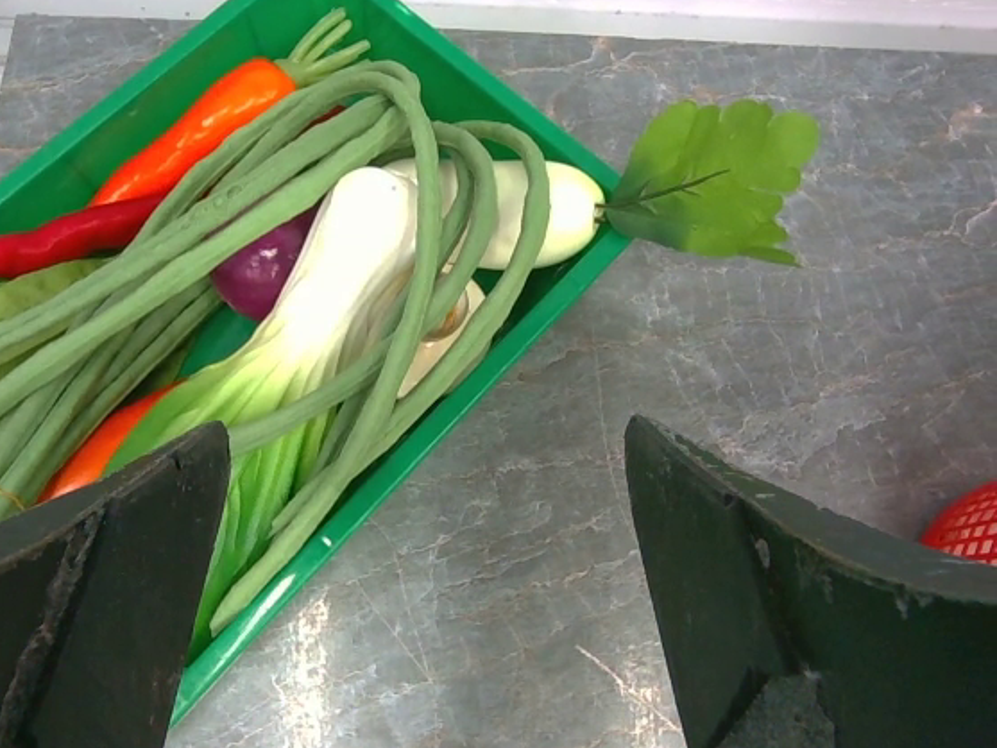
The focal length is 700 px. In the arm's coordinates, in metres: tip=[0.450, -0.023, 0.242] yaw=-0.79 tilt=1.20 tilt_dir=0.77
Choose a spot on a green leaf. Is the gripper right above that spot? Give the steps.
Green leaf: pixel (720, 179)
Spot straight below the gripper: (423, 530)
Gap right in the image ≈ 0.127 m
Gap up in the image ≈ 0.136 m
Image right, in the arm's axes = (cos(yaw), sin(yaw)) = (cos(-0.79), sin(-0.79)) = (0.704, -0.710)
Image up, in the arm's axes = (-sin(yaw), cos(yaw)) = (0.710, 0.704)
Move = gap right × image right + gap up × image up = 0.127 × (0.704, -0.710) + 0.136 × (0.710, 0.704) = (0.186, 0.006) m
New position = tip + move = (0.450, -0.023) + (0.186, 0.006) = (0.636, -0.017) m
Distance to move = √(0.186² + 0.006²) = 0.186 m
Lined up (within 0.02 m)? 0.186 ≥ 0.02, so no
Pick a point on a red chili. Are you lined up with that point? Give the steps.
Red chili: pixel (15, 249)
Spot straight below the gripper: (423, 530)
Gap right in the image ≈ -0.194 m
Gap up in the image ≈ 0.124 m
Image right, in the arm's axes = (cos(yaw), sin(yaw)) = (cos(-0.79), sin(-0.79)) = (0.704, -0.710)
Image up, in the arm's axes = (-sin(yaw), cos(yaw)) = (0.710, 0.704)
Move = gap right × image right + gap up × image up = -0.194 × (0.704, -0.710) + 0.124 × (0.710, 0.704) = (-0.049, 0.225) m
New position = tip + move = (0.450, -0.023) + (-0.049, 0.225) = (0.401, 0.202) m
Distance to move = √((-0.049)² + 0.225²) = 0.230 m
Lined up (within 0.02 m)? 0.230 ≥ 0.02, so no
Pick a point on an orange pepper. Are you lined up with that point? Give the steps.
Orange pepper: pixel (194, 135)
Spot straight below the gripper: (423, 530)
Gap right in the image ≈ -0.124 m
Gap up in the image ≈ 0.203 m
Image right, in the arm's axes = (cos(yaw), sin(yaw)) = (cos(-0.79), sin(-0.79)) = (0.704, -0.710)
Image up, in the arm's axes = (-sin(yaw), cos(yaw)) = (0.710, 0.704)
Move = gap right × image right + gap up × image up = -0.124 × (0.704, -0.710) + 0.203 × (0.710, 0.704) = (0.057, 0.231) m
New position = tip + move = (0.450, -0.023) + (0.057, 0.231) = (0.507, 0.208) m
Distance to move = √(0.057² + 0.231²) = 0.238 m
Lined up (within 0.02 m)? 0.238 ≥ 0.02, so no
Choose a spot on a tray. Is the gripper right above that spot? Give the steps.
Tray: pixel (194, 70)
Spot straight below the gripper: (423, 530)
Gap right in the image ≈ -0.123 m
Gap up in the image ≈ 0.235 m
Image right, in the arm's axes = (cos(yaw), sin(yaw)) = (cos(-0.79), sin(-0.79)) = (0.704, -0.710)
Image up, in the arm's axes = (-sin(yaw), cos(yaw)) = (0.710, 0.704)
Move = gap right × image right + gap up × image up = -0.123 × (0.704, -0.710) + 0.235 × (0.710, 0.704) = (0.080, 0.253) m
New position = tip + move = (0.450, -0.023) + (0.080, 0.253) = (0.530, 0.230) m
Distance to move = √(0.080² + 0.253²) = 0.265 m
Lined up (within 0.02 m)? 0.265 ≥ 0.02, so no
